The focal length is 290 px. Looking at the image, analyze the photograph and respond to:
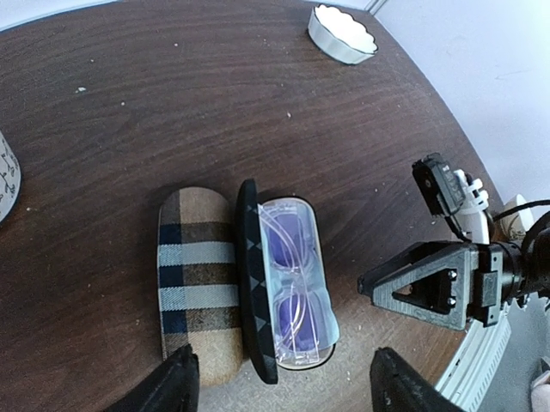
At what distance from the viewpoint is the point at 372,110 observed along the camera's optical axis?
0.444 metres

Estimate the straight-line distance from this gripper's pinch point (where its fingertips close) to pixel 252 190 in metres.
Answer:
0.144

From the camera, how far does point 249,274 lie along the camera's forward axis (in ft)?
0.624

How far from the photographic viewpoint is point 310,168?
1.102ft

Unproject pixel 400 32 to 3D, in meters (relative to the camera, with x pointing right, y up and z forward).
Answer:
(0.343, 0.531, 0.680)

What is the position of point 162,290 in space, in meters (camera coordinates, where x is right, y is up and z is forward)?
(-0.087, -0.055, 0.193)

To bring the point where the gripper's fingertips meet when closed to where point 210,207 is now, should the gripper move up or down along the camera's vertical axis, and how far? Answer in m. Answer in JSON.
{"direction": "up", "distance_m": 0.059}

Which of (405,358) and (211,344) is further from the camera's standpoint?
(405,358)

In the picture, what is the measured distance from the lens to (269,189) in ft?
0.989

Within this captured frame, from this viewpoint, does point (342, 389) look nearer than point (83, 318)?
No

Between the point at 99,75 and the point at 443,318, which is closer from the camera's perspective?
the point at 443,318

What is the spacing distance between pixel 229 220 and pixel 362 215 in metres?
0.182

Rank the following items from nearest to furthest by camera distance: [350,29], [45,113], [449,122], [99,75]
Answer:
1. [45,113]
2. [99,75]
3. [350,29]
4. [449,122]

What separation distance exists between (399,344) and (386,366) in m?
0.270

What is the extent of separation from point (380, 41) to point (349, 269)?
1.905 ft

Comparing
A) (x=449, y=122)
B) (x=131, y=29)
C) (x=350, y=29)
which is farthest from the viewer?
(x=449, y=122)

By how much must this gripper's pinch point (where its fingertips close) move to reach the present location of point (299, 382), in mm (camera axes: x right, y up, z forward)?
(15, -105, 148)

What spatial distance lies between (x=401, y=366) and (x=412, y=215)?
35.4cm

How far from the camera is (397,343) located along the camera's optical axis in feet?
0.997

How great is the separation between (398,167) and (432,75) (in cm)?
47.5

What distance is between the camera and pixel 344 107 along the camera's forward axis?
412 mm

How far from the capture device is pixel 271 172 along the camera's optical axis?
12.23 inches

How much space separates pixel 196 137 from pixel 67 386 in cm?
26.3

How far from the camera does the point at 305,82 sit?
39.3 cm

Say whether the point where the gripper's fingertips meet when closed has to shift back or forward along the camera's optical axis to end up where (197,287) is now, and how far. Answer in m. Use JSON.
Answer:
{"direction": "forward", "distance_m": 0.105}

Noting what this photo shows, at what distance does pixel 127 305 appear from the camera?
0.668 ft

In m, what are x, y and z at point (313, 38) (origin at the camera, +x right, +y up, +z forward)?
(0.053, 0.309, 0.441)
